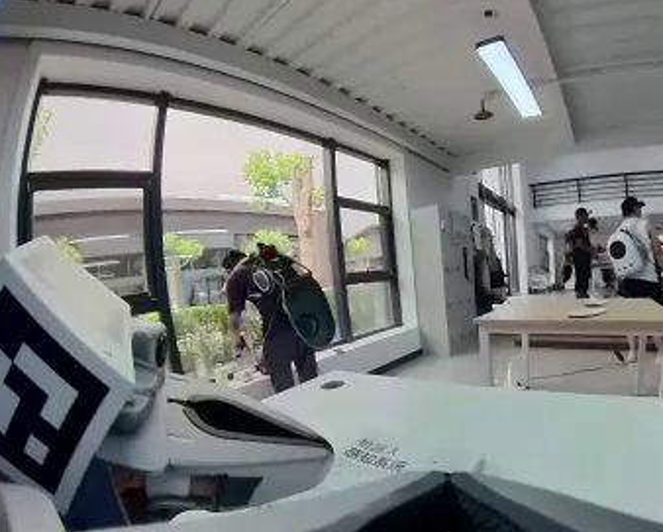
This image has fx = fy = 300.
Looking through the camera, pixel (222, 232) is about 2.7 m away.
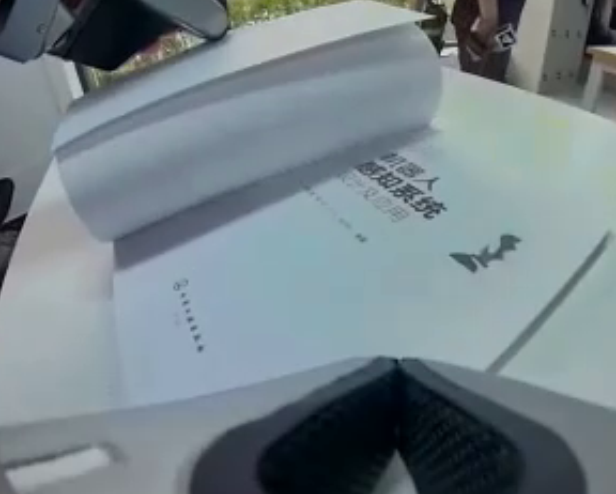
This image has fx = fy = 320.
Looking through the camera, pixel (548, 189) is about 0.2 m away.
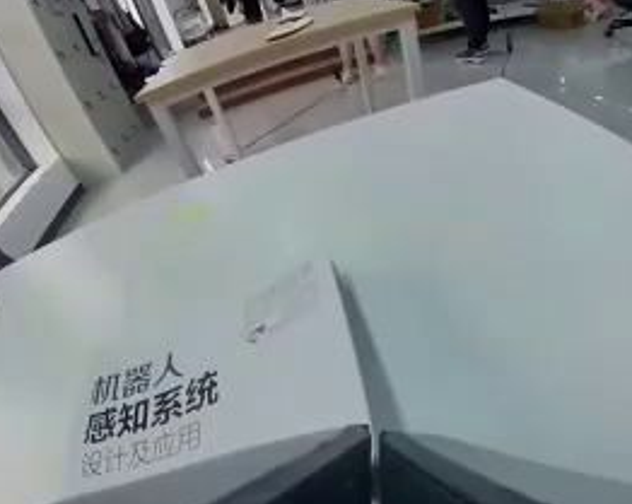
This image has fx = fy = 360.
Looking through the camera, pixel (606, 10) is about 2.8 m away.
